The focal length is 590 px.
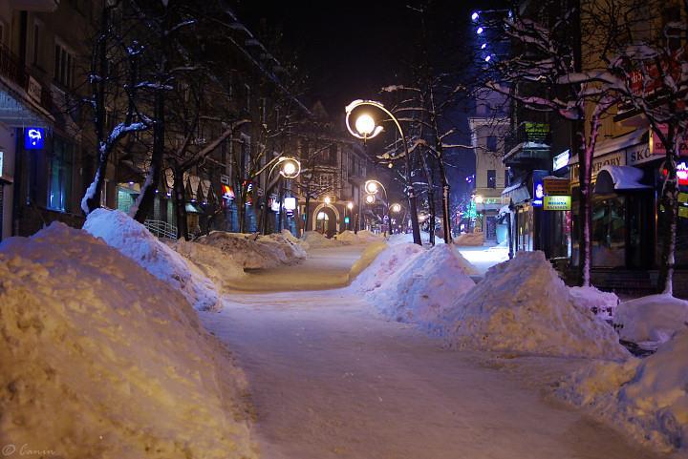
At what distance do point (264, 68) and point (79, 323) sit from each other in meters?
34.9

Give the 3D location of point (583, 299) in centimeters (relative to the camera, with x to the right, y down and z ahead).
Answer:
(524, 153, 1295)

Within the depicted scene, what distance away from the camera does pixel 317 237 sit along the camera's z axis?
167 ft

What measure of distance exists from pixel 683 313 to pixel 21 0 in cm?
2199

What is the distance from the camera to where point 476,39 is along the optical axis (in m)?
15.5

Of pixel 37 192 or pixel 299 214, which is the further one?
pixel 299 214

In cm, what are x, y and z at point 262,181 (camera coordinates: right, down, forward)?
(-838, -490, 6059)

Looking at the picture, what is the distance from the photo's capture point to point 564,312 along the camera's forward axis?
922cm

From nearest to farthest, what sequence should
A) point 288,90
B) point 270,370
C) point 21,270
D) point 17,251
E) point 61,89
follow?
point 21,270, point 17,251, point 270,370, point 61,89, point 288,90

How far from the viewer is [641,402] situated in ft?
17.4

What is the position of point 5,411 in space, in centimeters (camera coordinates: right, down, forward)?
(-190, 102, 331)

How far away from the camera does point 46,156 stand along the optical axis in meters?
24.1

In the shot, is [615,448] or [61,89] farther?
[61,89]

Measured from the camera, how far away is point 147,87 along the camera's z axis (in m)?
17.0

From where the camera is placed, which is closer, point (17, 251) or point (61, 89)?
point (17, 251)

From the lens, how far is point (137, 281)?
20.7 ft

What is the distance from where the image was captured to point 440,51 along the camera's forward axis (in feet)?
73.9

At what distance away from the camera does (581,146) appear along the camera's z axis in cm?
1408

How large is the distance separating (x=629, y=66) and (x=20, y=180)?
20629 millimetres

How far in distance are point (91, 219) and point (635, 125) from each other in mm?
16819

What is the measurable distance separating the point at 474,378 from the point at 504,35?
9.42 m

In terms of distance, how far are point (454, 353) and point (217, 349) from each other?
362cm

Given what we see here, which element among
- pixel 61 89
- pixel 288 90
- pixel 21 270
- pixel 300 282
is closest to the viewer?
pixel 21 270
